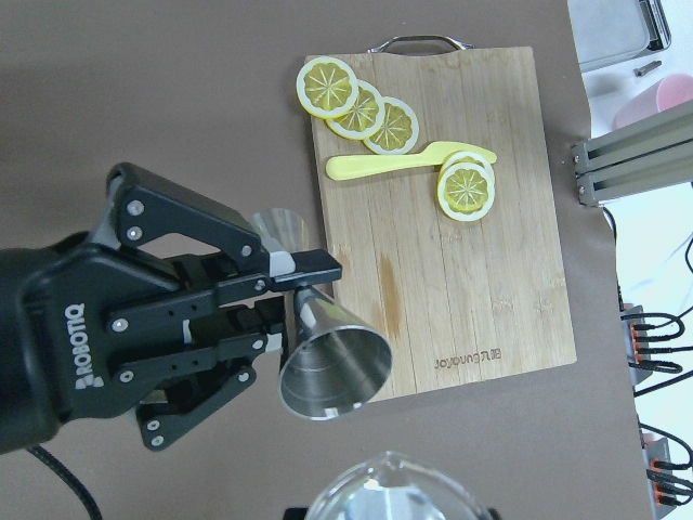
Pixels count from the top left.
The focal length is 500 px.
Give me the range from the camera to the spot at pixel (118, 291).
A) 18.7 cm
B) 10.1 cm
A) 18.7 cm
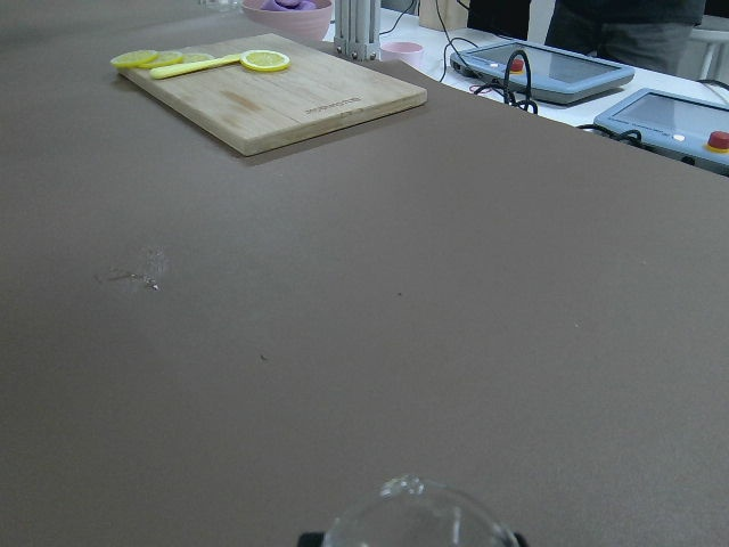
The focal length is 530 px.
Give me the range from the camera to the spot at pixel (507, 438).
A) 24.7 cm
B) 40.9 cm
A) 24.7 cm
